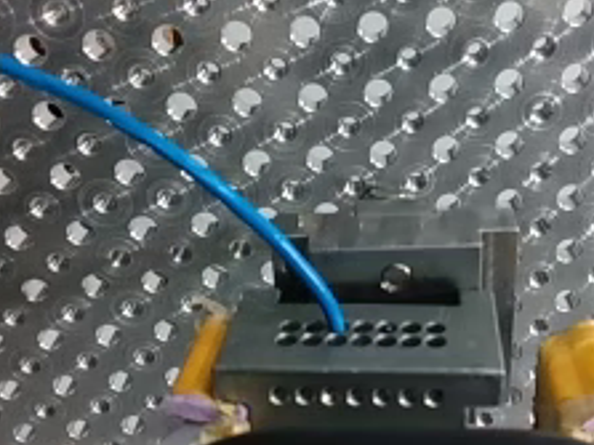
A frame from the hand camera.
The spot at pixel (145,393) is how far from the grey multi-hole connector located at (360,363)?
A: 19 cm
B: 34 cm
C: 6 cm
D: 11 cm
A
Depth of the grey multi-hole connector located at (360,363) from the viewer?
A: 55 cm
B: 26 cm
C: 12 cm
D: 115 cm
C
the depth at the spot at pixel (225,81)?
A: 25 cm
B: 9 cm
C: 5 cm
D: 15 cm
A
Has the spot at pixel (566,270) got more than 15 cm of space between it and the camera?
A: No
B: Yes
B
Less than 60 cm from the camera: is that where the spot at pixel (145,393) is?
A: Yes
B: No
A
